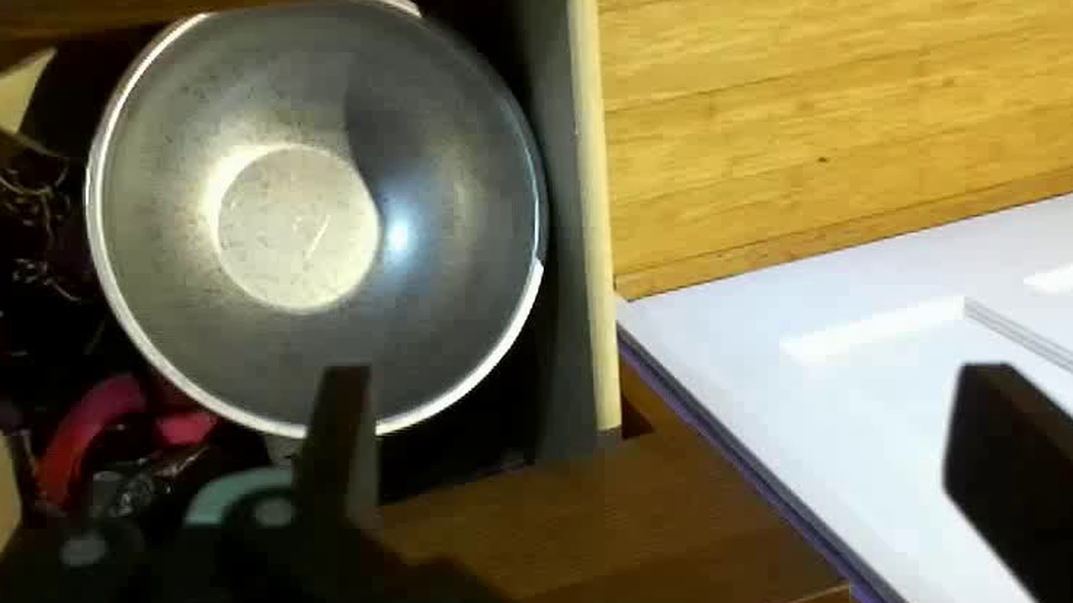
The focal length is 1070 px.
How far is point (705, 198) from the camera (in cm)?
157.4
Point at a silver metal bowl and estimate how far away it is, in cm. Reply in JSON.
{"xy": [314, 177], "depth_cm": 51.7}
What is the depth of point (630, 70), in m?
1.462
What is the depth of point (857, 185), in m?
1.631
